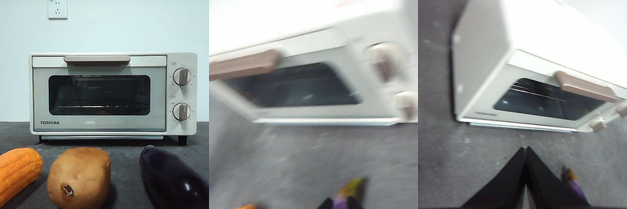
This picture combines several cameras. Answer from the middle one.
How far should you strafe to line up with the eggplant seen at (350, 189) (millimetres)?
Right: 16 millimetres.
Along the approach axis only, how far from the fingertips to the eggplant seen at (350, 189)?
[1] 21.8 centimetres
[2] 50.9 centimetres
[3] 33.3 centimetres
1
